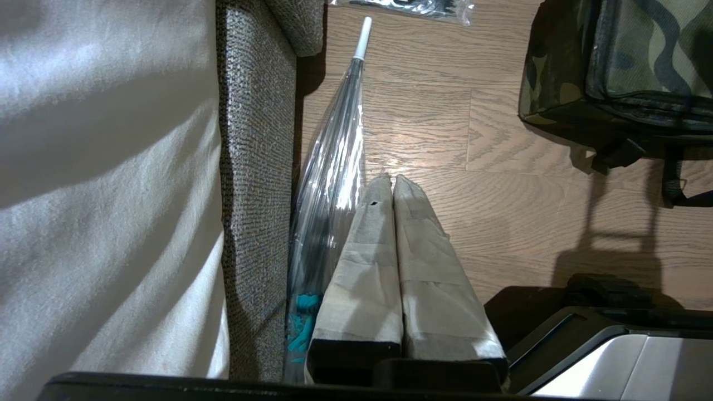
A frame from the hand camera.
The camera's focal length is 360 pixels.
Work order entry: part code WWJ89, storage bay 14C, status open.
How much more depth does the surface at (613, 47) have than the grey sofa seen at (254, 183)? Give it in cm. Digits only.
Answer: 7.7
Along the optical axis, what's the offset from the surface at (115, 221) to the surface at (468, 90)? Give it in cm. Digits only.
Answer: 42.3
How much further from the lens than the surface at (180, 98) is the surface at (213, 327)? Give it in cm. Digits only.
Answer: 3.9
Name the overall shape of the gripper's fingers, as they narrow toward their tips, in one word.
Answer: Tapered
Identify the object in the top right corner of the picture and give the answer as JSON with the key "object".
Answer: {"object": "camouflage bag"}
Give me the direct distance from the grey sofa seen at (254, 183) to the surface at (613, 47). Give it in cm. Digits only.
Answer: 40.0
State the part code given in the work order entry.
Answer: WWJ89
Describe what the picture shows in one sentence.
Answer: A gripper with two pale, tape-wrapped fingers points over a wooden floor where a folded clear plastic umbrella lies beside grey upholstered furniture, with a camouflage bag on the right.
